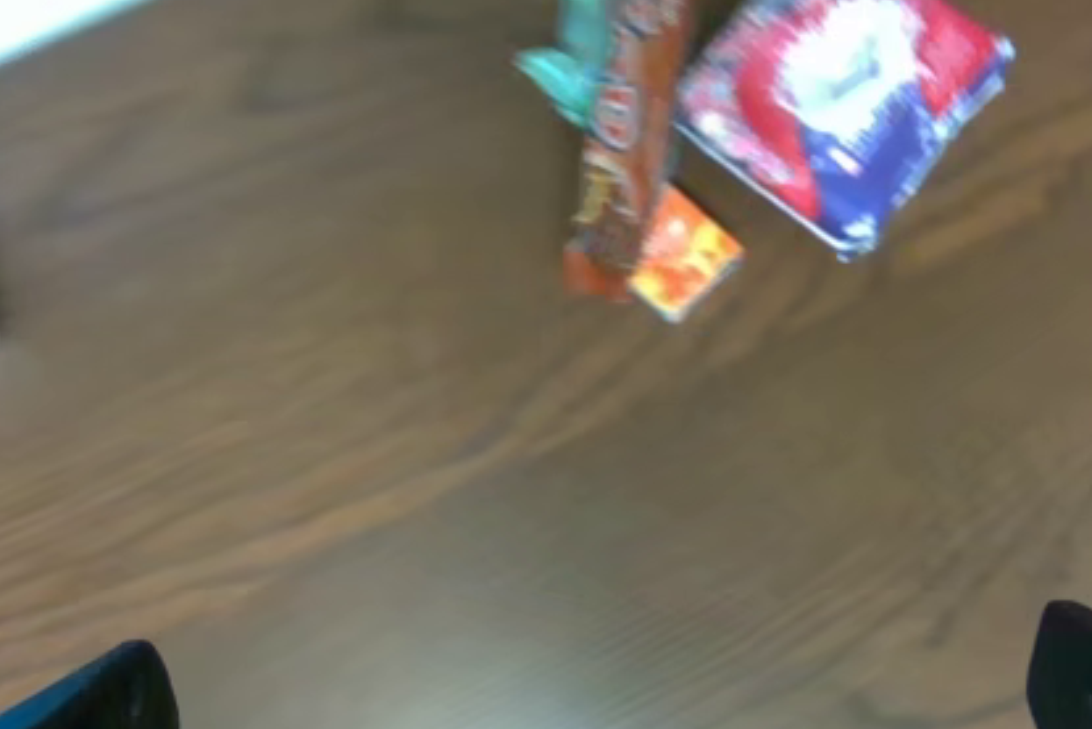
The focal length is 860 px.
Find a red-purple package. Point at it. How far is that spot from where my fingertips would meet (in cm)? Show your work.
Where the fingertips would meet: at (574, 699), depth ≈ 9.5 cm
Red-purple package: at (843, 75), depth ≈ 41.9 cm
Ahead = object depth − fingertip depth = 41.9 − 9.5 = 32.4 cm
Right of the fingertips ≈ 13.1 cm
Down from the fingertips ≈ -18.8 cm
Total distance = √(ahead² + right² + down²) = √(32.4² + 13.1² + (-18.8)²) = 39.7 cm
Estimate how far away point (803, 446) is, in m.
0.453
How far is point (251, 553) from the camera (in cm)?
45.3
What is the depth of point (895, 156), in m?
0.418
